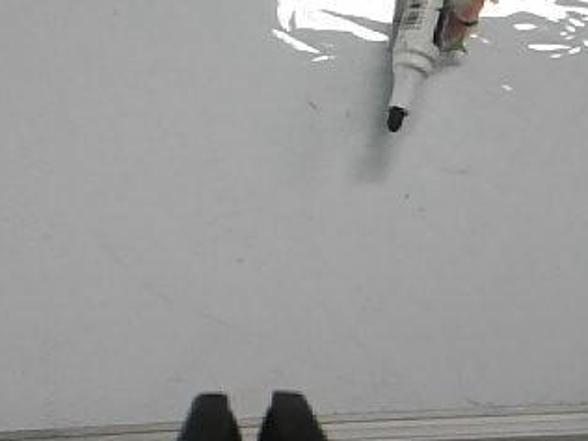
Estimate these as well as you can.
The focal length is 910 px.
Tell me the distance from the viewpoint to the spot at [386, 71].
32 cm.
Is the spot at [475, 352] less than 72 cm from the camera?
yep
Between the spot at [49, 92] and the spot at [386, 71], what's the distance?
They're about 12 cm apart.
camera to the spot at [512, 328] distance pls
Maybe 30 cm.
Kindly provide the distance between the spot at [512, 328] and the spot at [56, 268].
That's roughly 15 cm.
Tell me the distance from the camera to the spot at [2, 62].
It's about 32 cm away.
